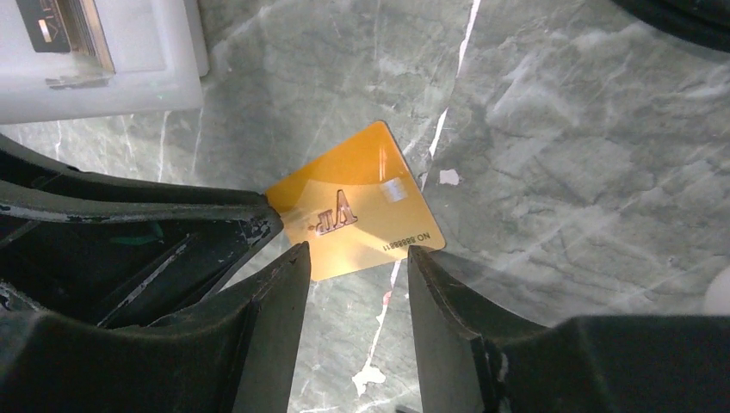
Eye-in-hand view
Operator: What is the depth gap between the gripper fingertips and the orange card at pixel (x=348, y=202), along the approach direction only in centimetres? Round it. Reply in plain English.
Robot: Measured along the approach axis, the fingertips are short of the orange card at pixel (x=348, y=202) by 2 centimeters.
